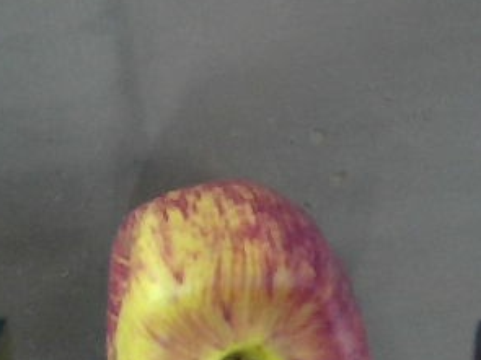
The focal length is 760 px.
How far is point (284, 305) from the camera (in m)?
0.157
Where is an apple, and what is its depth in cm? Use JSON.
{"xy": [237, 354], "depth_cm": 16.3}
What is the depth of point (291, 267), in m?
0.159
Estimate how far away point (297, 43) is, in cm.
21.2
